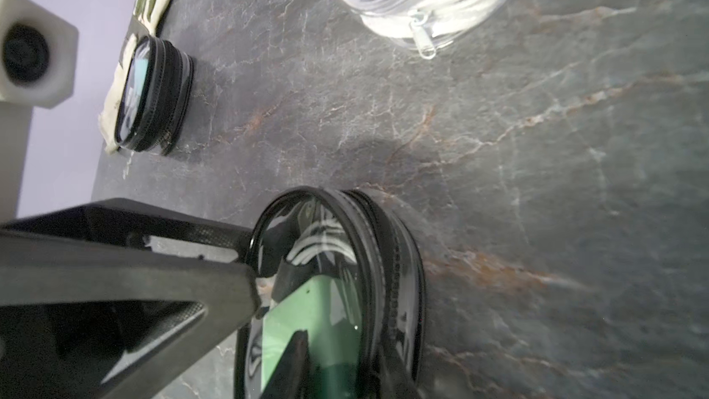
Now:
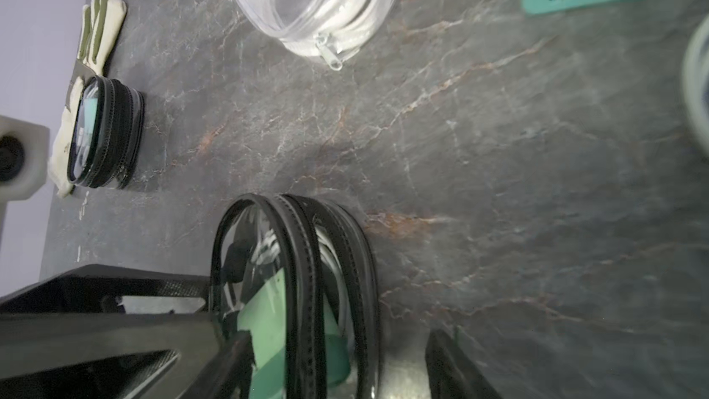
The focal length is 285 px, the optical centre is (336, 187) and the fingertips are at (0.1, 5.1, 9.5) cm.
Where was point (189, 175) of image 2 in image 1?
[233, 156]
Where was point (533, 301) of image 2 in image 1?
out of view
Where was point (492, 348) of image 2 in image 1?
out of view
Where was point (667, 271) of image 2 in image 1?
out of view
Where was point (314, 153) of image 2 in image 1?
[383, 158]
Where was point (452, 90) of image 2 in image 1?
[605, 107]
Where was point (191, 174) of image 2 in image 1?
[235, 154]
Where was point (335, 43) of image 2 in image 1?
[434, 24]
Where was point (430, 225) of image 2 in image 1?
[544, 286]
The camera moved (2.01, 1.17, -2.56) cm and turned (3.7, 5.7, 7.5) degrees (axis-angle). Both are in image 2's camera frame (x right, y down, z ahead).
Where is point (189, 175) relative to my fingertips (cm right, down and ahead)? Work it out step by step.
In image 1: (233, 156)
Lens distortion: small
With the camera's turn undone = (233, 156) rotated by (-3.7, -5.7, -7.5) degrees = (198, 190)
Parallax in y = 190 - 175 = 15 px
Pixels from centre = 190 - 187 = 3 px
Depth = (focal length * move down - pixels from centre * move ahead) / parallax = (285 * 1.17 - 3 * (-2.56)) / 15 = (333.45 - (-7.68)) / 15 = 341.13 / 15 = 22.7 cm
Right of the camera ≈ -11.8 cm
Down from the camera ≈ -0.8 cm
From the fingertips = (right, down, depth) - fingertips = (-11.8, -0.8, 22.7) - (0.1, 5.1, 9.5) = (-11.9, -5.9, 13.2) cm
Between the fingers? no
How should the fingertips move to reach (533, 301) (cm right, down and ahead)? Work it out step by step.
In image 1: out of view, so can't triangulate
Estimated depth ≈ 9.7 cm
Right of the camera ≈ 6.7 cm
Down from the camera ≈ 3.7 cm
From the fingertips = (right, down, depth) - fingertips = (6.7, 3.7, 9.7) - (0.1, 5.1, 9.5) = (6.6, -1.4, 0.2) cm
Between the fingers? no
